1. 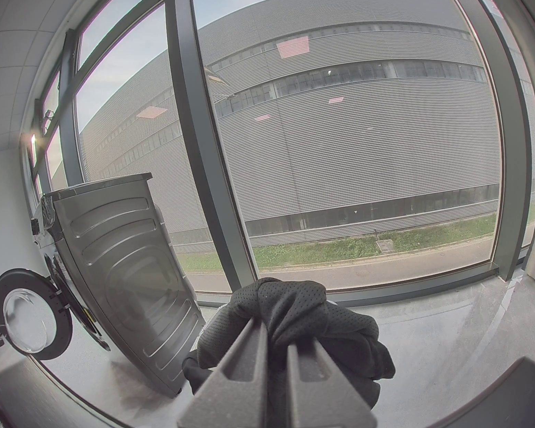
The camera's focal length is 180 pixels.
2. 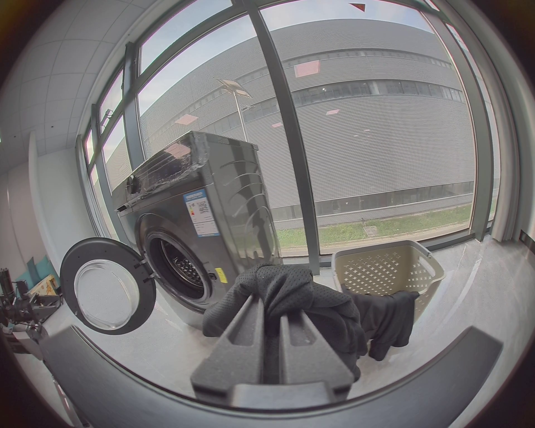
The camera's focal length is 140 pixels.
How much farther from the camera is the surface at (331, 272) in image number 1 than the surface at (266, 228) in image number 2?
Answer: 270 mm
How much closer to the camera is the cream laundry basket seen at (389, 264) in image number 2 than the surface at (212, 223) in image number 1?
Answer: 254 mm
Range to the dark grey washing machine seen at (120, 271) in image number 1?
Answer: ~460 mm
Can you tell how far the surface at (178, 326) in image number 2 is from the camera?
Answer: ~671 mm
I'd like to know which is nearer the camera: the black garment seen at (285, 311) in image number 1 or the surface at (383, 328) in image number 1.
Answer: The black garment seen at (285, 311) in image number 1
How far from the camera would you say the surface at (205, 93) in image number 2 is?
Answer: ~816 mm
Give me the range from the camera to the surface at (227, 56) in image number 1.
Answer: ~644 mm
